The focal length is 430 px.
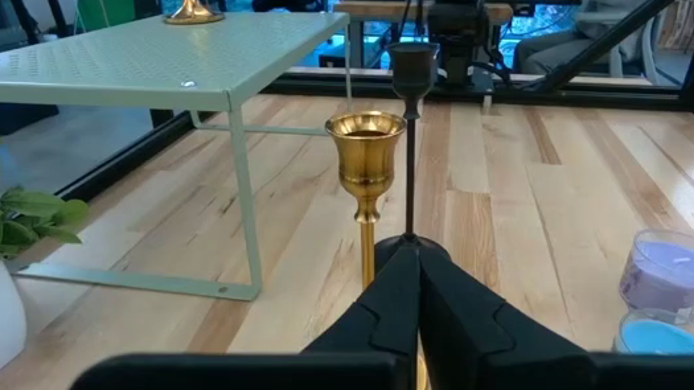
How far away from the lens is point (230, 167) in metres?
0.522

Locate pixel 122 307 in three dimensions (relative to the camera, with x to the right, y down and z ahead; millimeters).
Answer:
(-165, 83, 327)

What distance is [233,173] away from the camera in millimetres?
508

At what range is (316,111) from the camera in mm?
688

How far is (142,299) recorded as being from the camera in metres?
0.332

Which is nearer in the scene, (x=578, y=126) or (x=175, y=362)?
(x=175, y=362)

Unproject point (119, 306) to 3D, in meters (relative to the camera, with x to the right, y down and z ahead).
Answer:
(-0.167, 0.082, 0.327)

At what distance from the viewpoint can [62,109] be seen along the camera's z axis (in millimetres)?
3892

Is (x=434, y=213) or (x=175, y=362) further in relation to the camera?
(x=434, y=213)

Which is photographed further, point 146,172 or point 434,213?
point 146,172

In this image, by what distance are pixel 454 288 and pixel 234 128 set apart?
211 millimetres

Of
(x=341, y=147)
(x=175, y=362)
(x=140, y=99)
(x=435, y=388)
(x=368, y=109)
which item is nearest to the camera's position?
(x=175, y=362)

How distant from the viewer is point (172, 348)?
0.290m

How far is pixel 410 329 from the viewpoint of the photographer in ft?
0.212

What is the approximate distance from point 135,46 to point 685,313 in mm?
479

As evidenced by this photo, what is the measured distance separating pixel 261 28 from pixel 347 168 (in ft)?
1.050

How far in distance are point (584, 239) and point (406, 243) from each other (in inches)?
6.46

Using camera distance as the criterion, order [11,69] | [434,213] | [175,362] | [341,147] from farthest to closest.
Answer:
[434,213] > [11,69] > [341,147] > [175,362]

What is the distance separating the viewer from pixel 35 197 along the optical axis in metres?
0.287

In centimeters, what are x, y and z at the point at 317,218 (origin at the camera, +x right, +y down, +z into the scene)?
(-2.7, 2.3, 41.7)

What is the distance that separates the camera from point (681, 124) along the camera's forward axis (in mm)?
579

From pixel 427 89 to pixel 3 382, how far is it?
12.47 inches

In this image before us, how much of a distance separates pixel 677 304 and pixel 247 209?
296 millimetres
